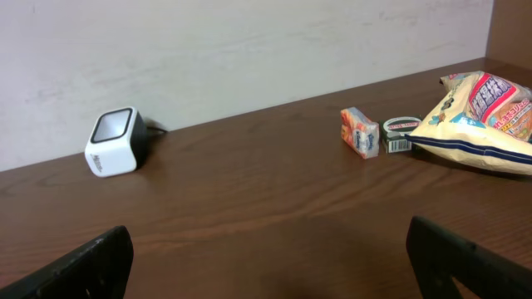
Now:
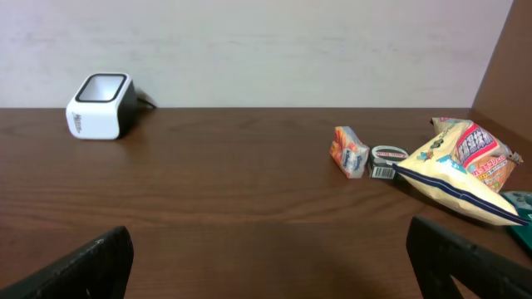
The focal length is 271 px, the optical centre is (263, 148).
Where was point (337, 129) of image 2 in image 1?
[342, 112]
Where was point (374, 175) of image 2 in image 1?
[391, 150]
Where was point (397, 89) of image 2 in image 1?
[399, 57]
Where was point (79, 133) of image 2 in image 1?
[101, 172]
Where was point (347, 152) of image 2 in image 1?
[356, 133]
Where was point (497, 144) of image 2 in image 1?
[516, 88]
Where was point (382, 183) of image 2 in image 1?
[401, 156]
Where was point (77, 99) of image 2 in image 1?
[92, 141]
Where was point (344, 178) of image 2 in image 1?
[360, 160]
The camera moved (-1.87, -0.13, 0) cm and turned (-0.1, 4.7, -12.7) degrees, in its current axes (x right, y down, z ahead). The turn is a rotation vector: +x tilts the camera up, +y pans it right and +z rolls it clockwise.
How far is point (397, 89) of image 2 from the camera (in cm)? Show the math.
In image 1: (399, 57)
Lens distortion: small
Corrected for the turn = (399, 57) rotated by (0.1, -4.7, 12.7) degrees = (388, 89)
Parallax in x = 388 - 397 = -9 px, too small to triangulate
Depth: about 59.5 cm
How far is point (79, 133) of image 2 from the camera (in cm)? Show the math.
In image 1: (101, 172)
Lens distortion: small
Corrected for the turn = (101, 172) rotated by (0.1, -4.7, 12.7) degrees = (68, 132)
Parallax in x = 68 - 79 = -11 px
Pixels from centre = 68 - 263 = -195 px
Depth = (focal length * move right - pixels from centre * move ahead) / parallax = (271 * (-1.87) - (-195) * 0) / (-11) = (-506.77 - 0) / (-11) = -506.77 / (-11) = 46.1 cm
